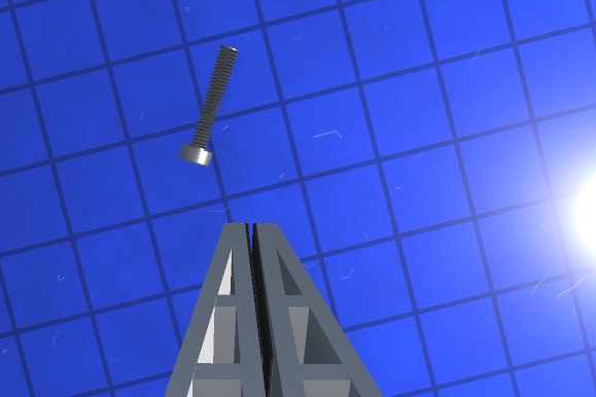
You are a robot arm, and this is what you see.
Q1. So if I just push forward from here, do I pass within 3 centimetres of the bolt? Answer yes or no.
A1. No

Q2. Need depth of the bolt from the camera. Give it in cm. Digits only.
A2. 38.0

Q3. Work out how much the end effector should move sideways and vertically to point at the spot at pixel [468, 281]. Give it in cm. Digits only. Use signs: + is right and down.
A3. [15.0, 16.3]

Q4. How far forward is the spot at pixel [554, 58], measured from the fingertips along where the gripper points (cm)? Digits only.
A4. 26.1

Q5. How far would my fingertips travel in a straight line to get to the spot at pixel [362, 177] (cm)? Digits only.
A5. 27.1

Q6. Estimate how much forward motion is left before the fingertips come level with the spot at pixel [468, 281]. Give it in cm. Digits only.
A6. 20.7

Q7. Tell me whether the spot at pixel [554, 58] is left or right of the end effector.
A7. right

